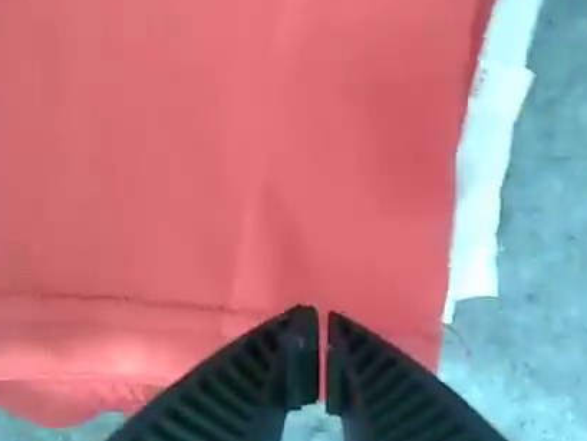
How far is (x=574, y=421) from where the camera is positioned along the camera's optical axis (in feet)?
0.777

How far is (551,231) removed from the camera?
213 millimetres

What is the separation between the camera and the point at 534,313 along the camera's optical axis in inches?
8.75

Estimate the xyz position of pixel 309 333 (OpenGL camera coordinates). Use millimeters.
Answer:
(3, -22, -124)

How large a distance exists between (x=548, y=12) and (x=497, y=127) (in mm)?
44

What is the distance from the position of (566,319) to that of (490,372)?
0.110ft

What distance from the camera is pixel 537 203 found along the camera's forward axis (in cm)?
20.9

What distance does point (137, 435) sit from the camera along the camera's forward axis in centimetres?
9.6

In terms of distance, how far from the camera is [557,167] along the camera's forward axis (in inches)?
8.08

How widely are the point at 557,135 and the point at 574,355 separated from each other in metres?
0.083

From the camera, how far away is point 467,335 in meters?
0.224

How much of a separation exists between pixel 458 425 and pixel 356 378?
21mm

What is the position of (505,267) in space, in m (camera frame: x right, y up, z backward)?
(0.073, -0.016, -0.216)

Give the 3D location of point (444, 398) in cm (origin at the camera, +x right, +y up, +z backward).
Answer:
(2.4, -2.9, -10.2)

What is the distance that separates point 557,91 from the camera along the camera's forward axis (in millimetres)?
197

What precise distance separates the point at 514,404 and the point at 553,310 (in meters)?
0.039

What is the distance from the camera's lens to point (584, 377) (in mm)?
231
